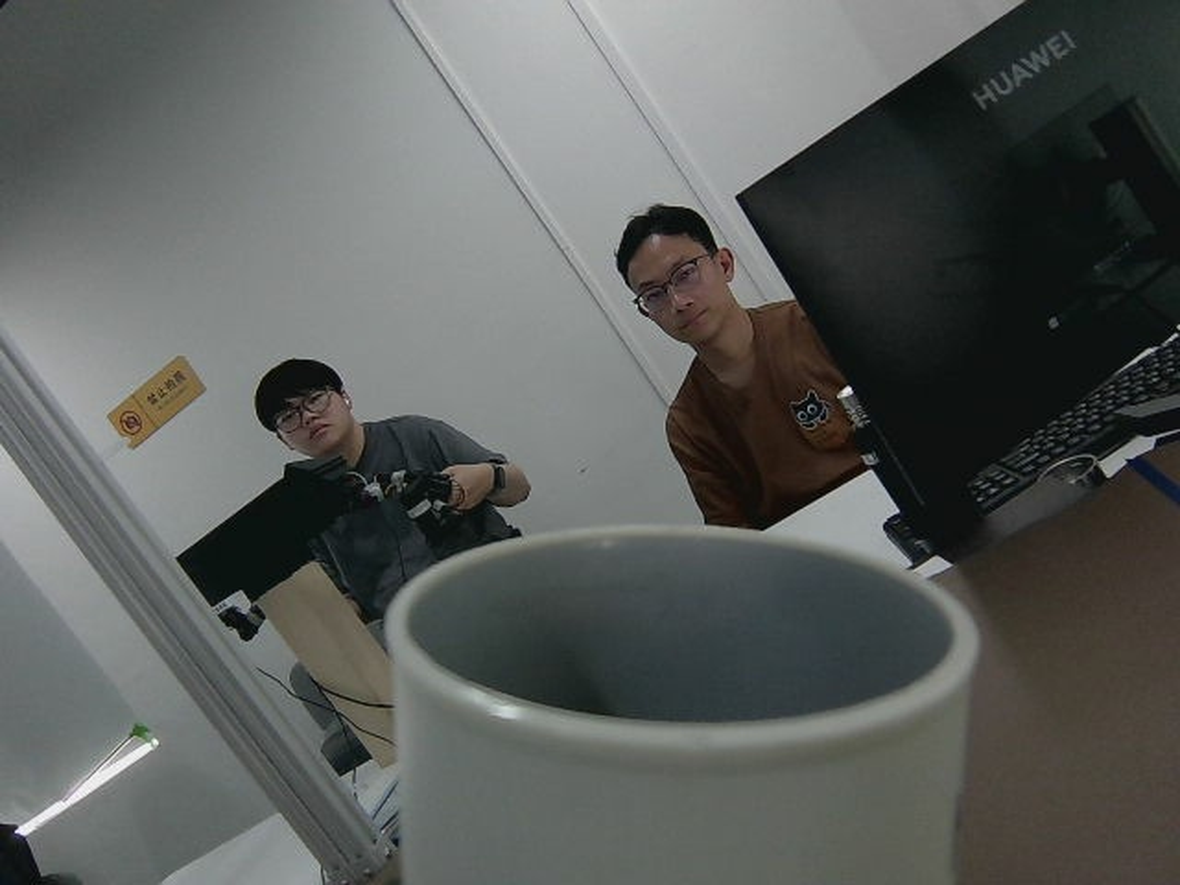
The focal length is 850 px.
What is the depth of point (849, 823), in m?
0.093
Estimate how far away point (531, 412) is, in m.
2.749
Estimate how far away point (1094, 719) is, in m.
0.447
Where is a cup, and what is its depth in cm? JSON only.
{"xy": [640, 705], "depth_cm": 16.0}
